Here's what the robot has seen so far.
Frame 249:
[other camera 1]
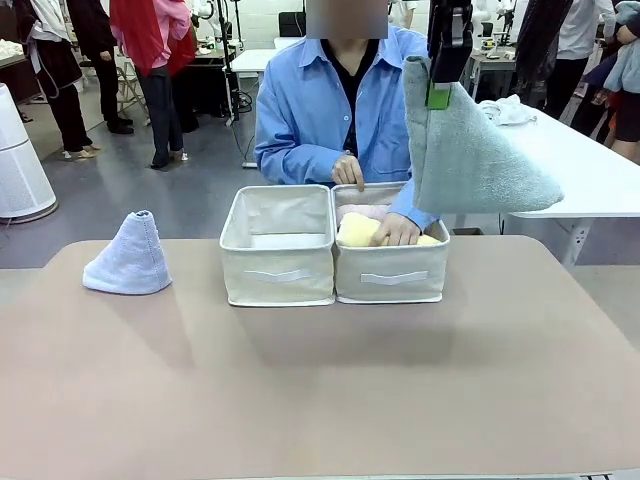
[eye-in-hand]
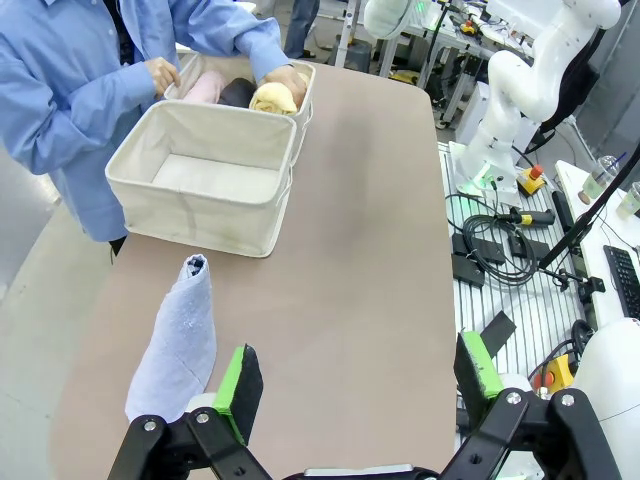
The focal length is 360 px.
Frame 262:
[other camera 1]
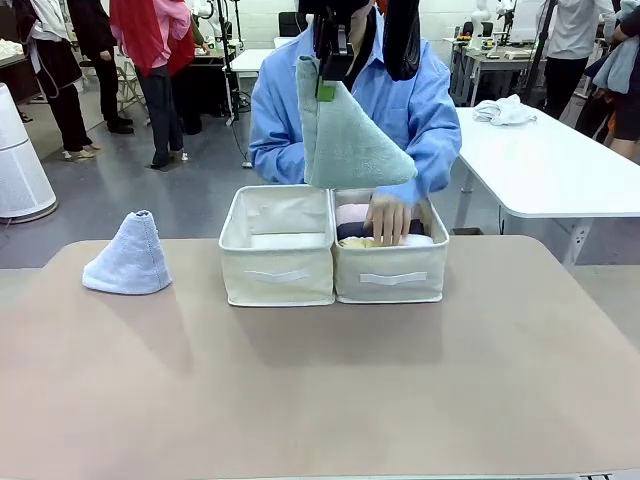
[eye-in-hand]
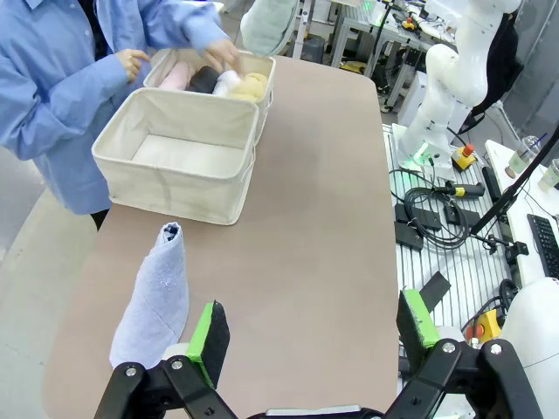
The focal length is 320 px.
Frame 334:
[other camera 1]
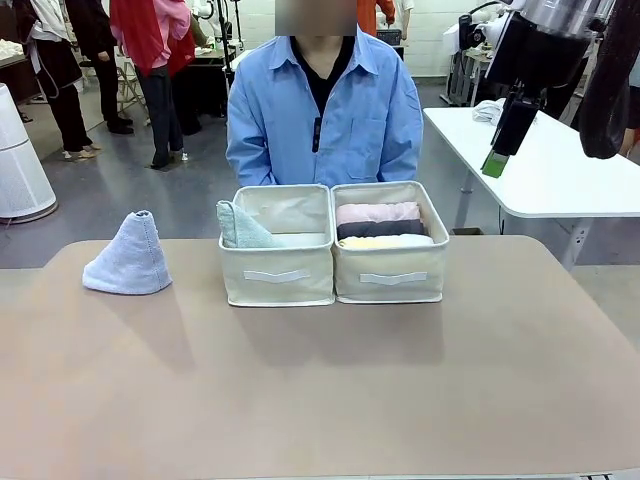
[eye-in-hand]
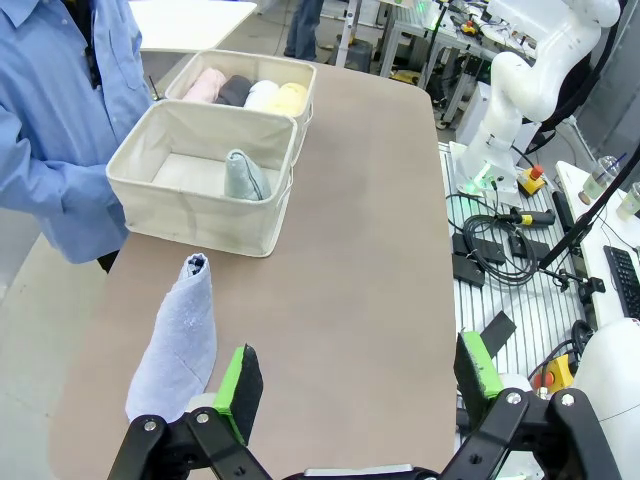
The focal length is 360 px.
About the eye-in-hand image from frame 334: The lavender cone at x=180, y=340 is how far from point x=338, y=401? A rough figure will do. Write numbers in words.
twenty-four centimetres
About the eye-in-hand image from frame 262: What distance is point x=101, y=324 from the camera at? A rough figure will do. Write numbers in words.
forty-five centimetres
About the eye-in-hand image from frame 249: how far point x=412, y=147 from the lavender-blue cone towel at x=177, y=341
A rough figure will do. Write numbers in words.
seventy centimetres
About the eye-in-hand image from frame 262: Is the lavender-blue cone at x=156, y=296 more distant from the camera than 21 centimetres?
yep
